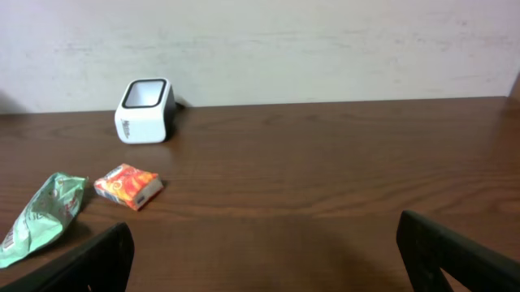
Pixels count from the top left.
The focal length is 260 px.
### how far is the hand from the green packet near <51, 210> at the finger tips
The gap from the gripper tips to the green packet near <51, 210> is around 309mm.

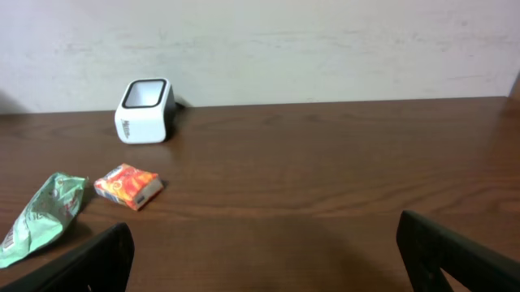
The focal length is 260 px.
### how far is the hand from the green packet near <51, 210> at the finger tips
The gap from the gripper tips to the green packet near <51, 210> is around 309mm.

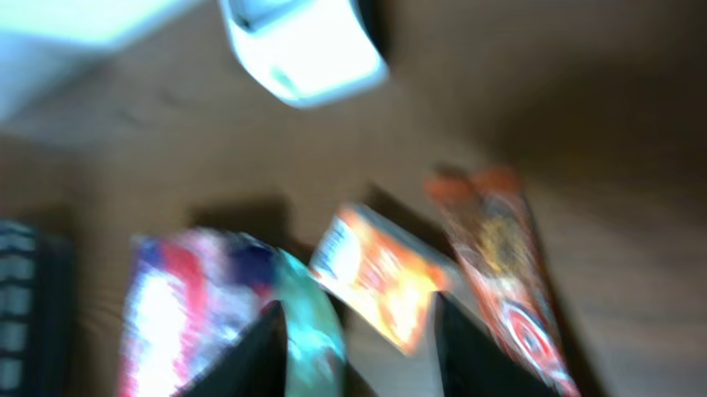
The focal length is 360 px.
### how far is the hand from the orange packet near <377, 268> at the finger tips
The gap from the gripper tips to the orange packet near <377, 268> is around 110mm.

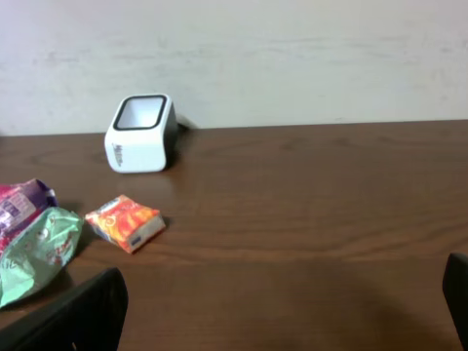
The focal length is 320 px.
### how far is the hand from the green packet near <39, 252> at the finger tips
The gap from the gripper tips to the green packet near <39, 252> is around 314mm.

